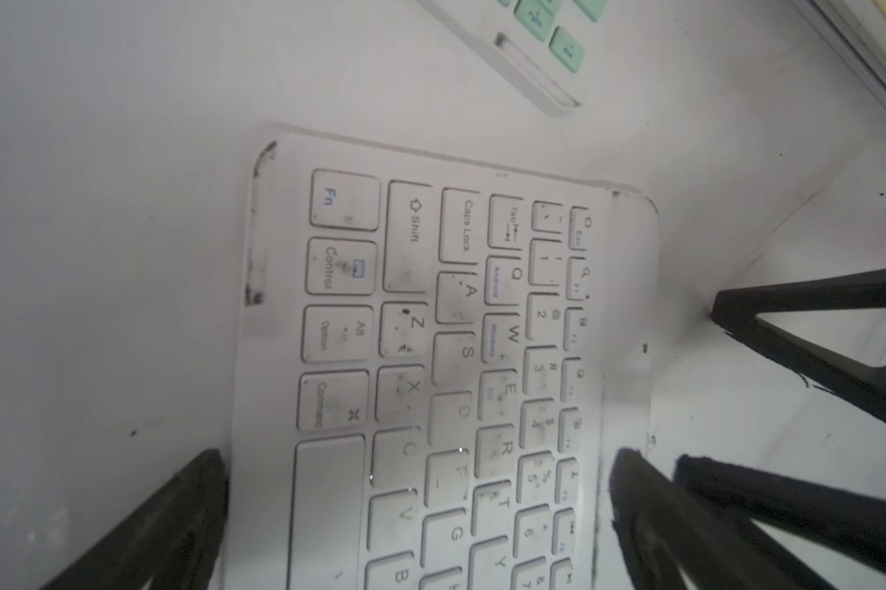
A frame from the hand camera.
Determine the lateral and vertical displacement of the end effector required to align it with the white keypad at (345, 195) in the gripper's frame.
Left by 0.020 meters / up by 0.054 meters.
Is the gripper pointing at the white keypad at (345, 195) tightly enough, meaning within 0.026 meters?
no
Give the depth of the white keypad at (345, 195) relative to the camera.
Roughly 0.102 meters.
